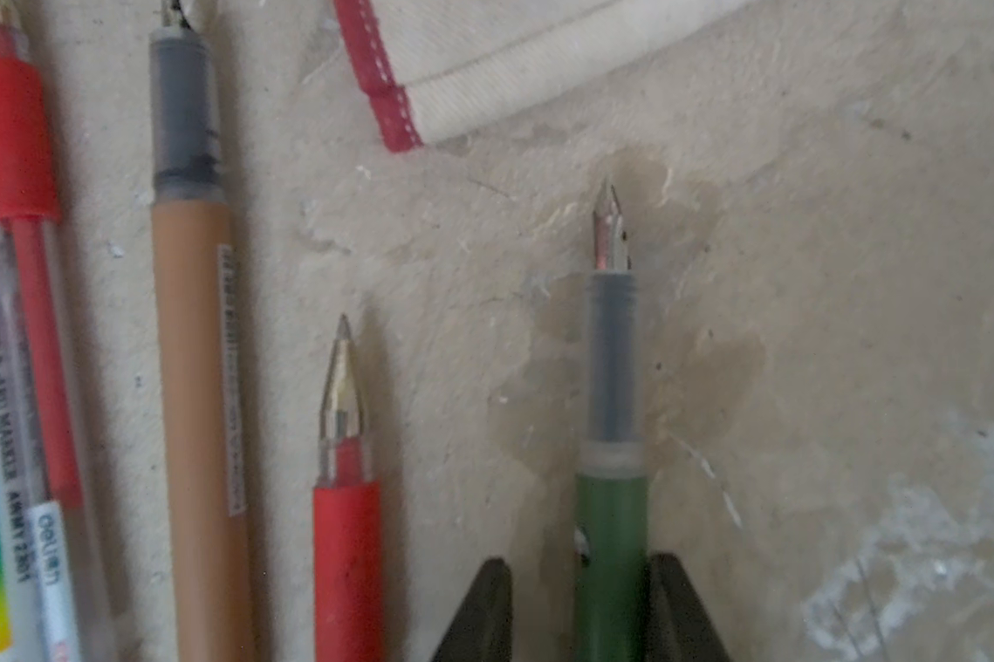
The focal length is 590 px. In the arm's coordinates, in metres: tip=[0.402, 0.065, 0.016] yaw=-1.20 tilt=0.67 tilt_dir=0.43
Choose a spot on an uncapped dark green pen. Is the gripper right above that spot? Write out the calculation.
Uncapped dark green pen: pixel (611, 518)
Spot straight below the gripper: (567, 595)
Offset right in the image ≈ 0.007 m
Offset up in the image ≈ 0.011 m
Image right, in the arm's axes = (cos(yaw), sin(yaw)) = (cos(-1.20), sin(-1.20)) = (0.362, -0.932)
Image up, in the arm's axes = (-sin(yaw), cos(yaw)) = (0.932, 0.362)
Move = offset right * image right + offset up * image up = 0.007 * (0.362, -0.932) + 0.011 * (0.932, 0.362) = (0.013, -0.003) m
Target = tip + move = (0.402, 0.065) + (0.013, -0.003) = (0.415, 0.062) m
Length of the move = sqrt(0.013^2 + (-0.003)^2) = 0.013 m
Lined up (within 0.02 m)? 0.013 < 0.02, so yes
